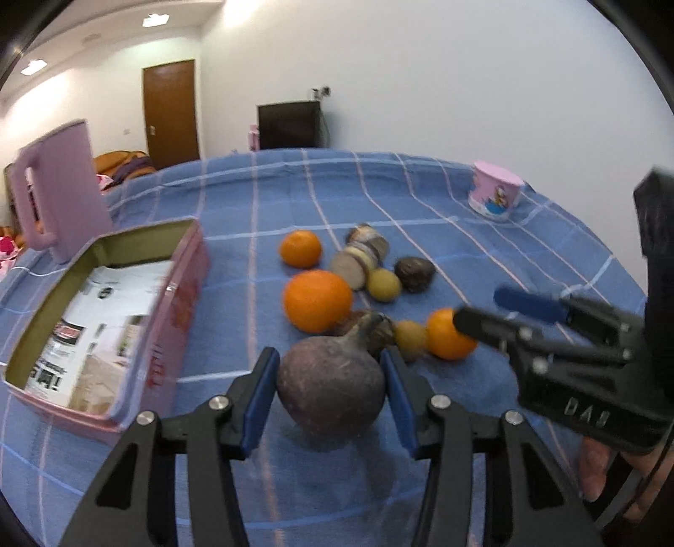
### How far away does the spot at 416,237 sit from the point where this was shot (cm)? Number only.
29.3

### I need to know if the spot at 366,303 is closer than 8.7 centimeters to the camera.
No

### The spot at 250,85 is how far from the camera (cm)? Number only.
191.7

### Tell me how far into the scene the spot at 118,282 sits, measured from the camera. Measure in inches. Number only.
8.2

